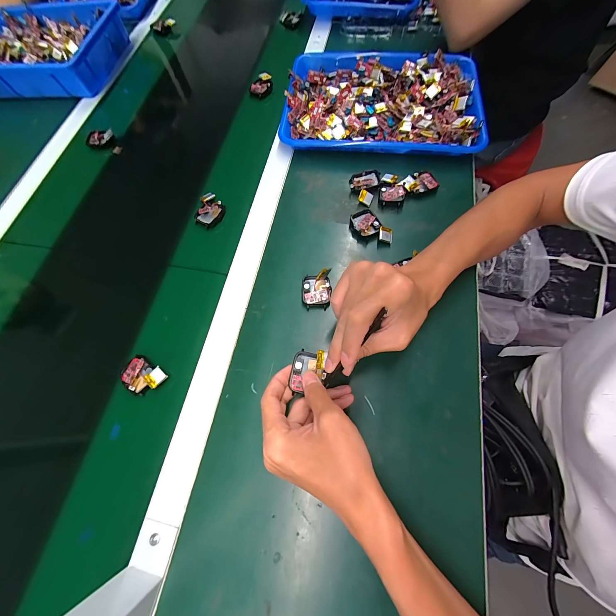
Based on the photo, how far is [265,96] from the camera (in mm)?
529

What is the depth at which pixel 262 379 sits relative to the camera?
32.4 centimetres

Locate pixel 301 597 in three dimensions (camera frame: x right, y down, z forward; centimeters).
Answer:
(-0.6, 26.9, 24.7)

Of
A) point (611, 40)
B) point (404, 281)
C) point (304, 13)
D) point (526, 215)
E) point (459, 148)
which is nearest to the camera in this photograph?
point (404, 281)

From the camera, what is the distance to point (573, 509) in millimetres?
297

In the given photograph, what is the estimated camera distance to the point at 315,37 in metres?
0.583

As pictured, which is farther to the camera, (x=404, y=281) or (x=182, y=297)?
(x=182, y=297)

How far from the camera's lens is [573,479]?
30.0 cm

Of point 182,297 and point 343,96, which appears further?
point 343,96

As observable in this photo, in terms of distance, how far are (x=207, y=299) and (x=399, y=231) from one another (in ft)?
0.983

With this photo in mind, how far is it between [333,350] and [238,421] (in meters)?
0.149

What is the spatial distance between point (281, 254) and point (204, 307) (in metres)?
0.137

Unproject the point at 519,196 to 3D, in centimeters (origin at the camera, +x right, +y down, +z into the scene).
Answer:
(25.6, -13.5, 32.2)

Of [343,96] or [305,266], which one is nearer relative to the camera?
[305,266]

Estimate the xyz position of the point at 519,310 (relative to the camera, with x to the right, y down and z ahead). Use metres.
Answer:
(0.525, 0.007, 0.659)

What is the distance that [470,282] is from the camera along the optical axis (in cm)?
34.1

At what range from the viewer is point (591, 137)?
1.268m

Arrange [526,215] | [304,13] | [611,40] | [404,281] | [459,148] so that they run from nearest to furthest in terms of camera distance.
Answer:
[404,281]
[526,215]
[459,148]
[304,13]
[611,40]

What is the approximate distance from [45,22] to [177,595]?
109.4 centimetres

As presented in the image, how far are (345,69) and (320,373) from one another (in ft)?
1.838

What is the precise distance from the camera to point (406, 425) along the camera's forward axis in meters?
0.294

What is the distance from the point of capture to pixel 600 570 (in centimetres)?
24.6

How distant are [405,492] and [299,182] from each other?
0.445m
